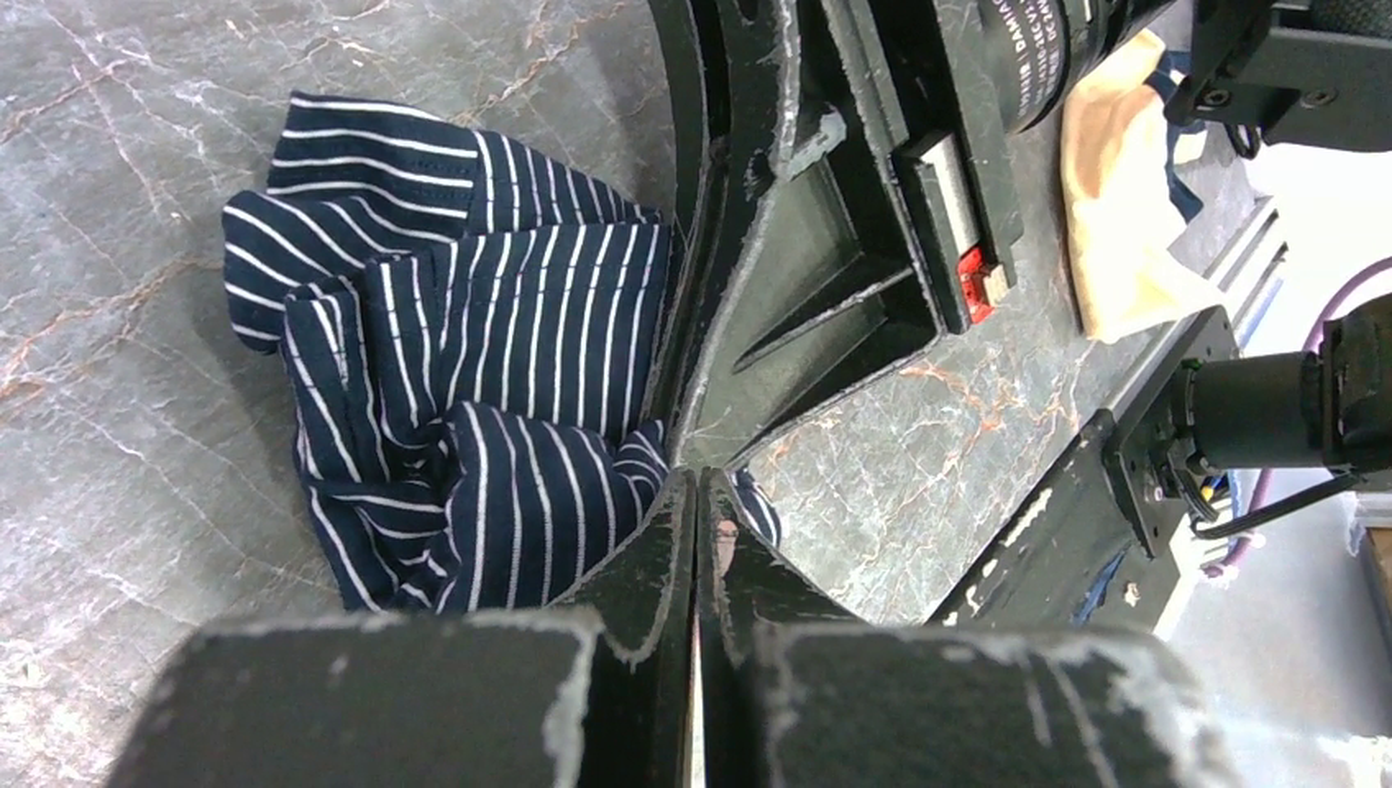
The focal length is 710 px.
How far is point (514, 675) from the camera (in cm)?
3.2
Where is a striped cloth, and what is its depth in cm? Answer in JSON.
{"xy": [447, 271], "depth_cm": 16.0}
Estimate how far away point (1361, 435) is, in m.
0.326
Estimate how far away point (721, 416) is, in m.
0.172
